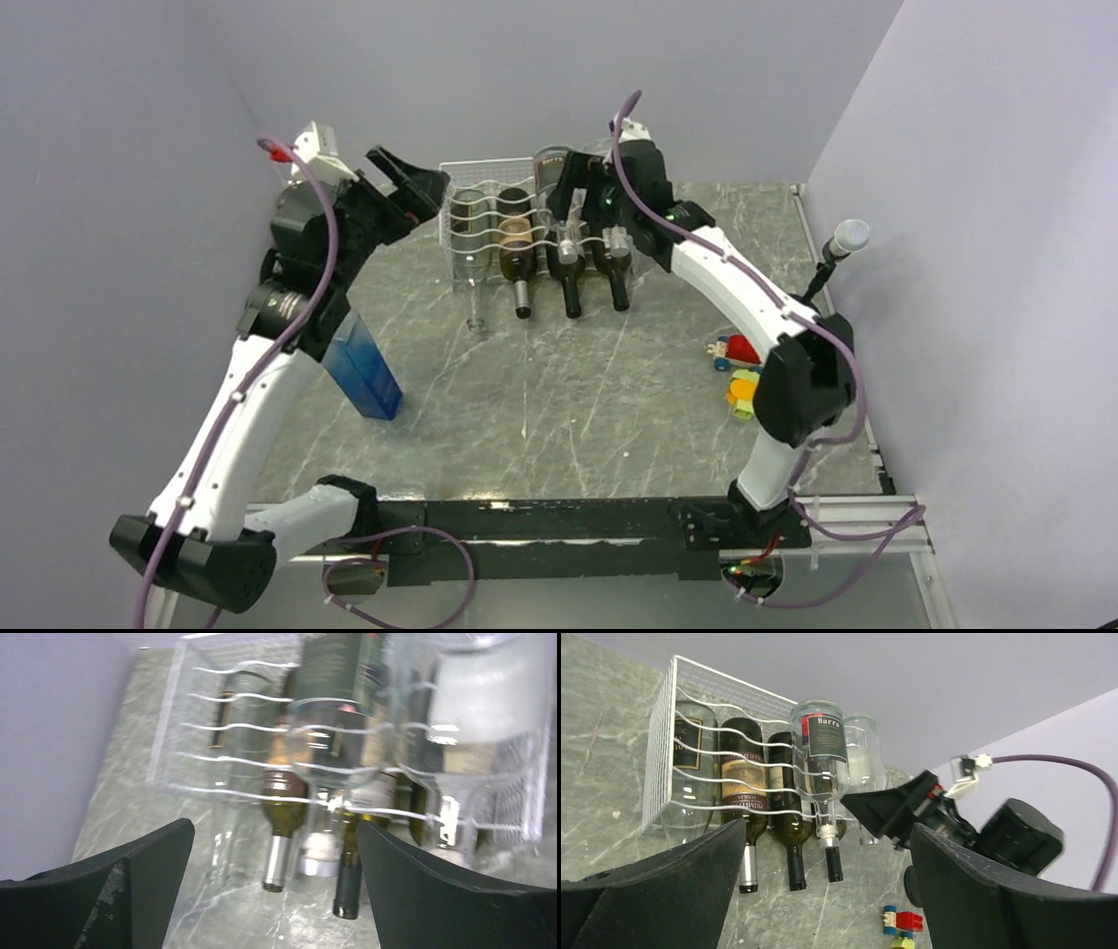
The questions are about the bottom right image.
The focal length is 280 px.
Q: Align with the wine rack at pixel [660, 764]: left or right? Tell me briefly.
A: The wine rack at pixel [660, 764]? left.
Q: What is the depth gap between the gripper fingertips and the wine rack at pixel [660, 764], along the approach direction only? Tell me briefly.
A: The wine rack at pixel [660, 764]: 15.8 cm.
